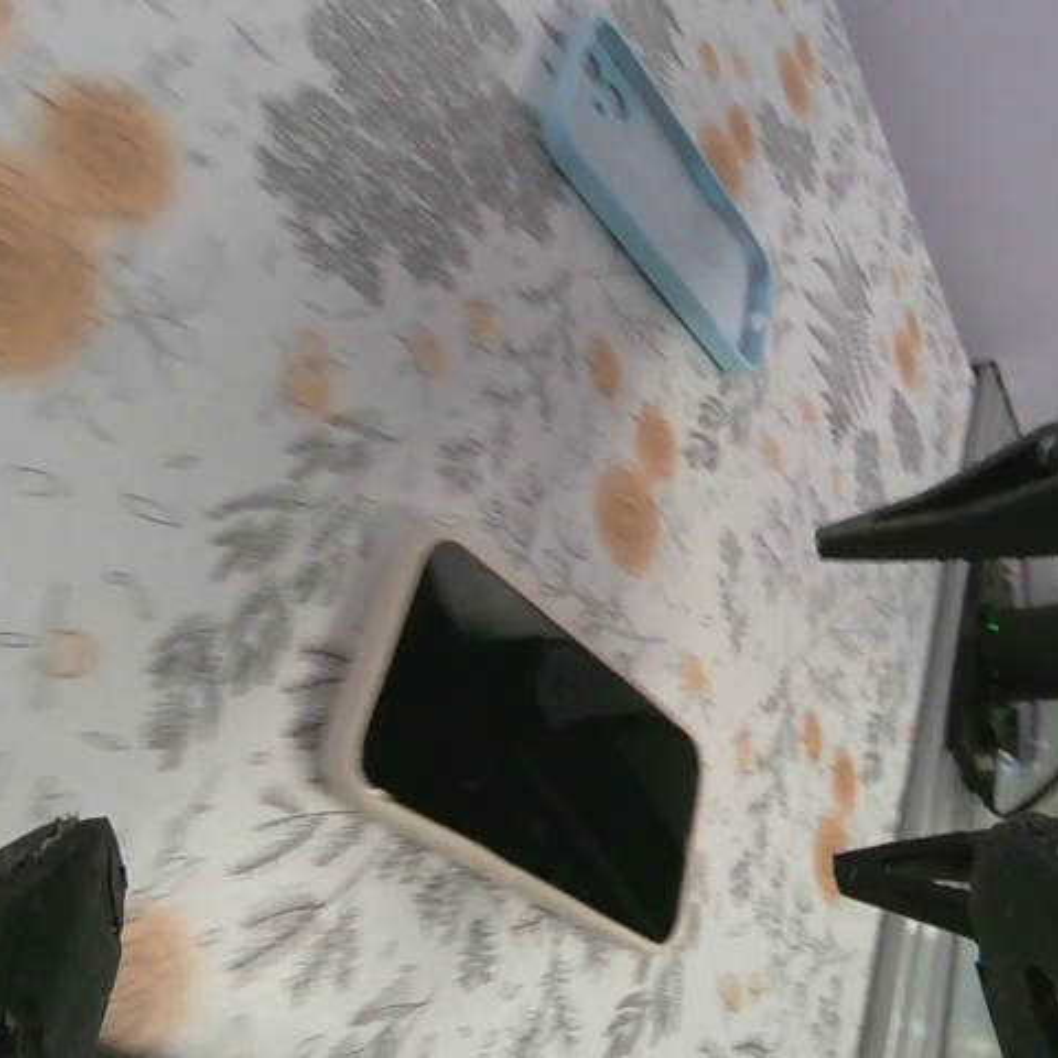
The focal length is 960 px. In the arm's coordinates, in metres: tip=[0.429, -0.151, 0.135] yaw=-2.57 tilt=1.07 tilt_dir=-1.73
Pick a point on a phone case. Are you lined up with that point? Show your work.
Phone case: at (355, 693)
Going straight down, the gripper lands at: (29, 841)
Error right in the picture ≈ 0.070 m
Error up in the picture ≈ 0.032 m
Picture right, in the arm's axes = (cos(yaw), sin(yaw)) = (cos(-2.57), sin(-2.57)) = (-0.841, -0.541)
Picture up, in the arm's axes = (-sin(yaw), cos(yaw)) = (0.541, -0.841)
Move = error right · picture right + error up · picture up = 0.070 · (-0.841, -0.541) + 0.032 · (0.541, -0.841) = (-0.042, -0.065) m
New position = tip + move = (0.429, -0.151) + (-0.042, -0.065) = (0.387, -0.216) m
Distance to move = √((-0.042)² + (-0.065)²) = 0.077 m
Lined up (within 0.02 m)? 0.077 ≥ 0.02, so no
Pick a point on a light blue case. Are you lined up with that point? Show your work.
Light blue case: at (622, 148)
Going straight down, the gripper lands at: (29, 841)
Error right in the picture ≈ 0.195 m
Error up in the picture ≈ 0.257 m
Picture right, in the arm's axes = (cos(yaw), sin(yaw)) = (cos(-2.57), sin(-2.57)) = (-0.841, -0.541)
Picture up, in the arm's axes = (-sin(yaw), cos(yaw)) = (0.541, -0.841)
Move = error right · picture right + error up · picture up = 0.195 · (-0.841, -0.541) + 0.257 · (0.541, -0.841) = (-0.025, -0.322) m
New position = tip + move = (0.429, -0.151) + (-0.025, -0.322) = (0.404, -0.473) m
Distance to move = √((-0.025)² + (-0.322)²) = 0.323 m
Lined up (within 0.02 m)? 0.323 ≥ 0.02, so no
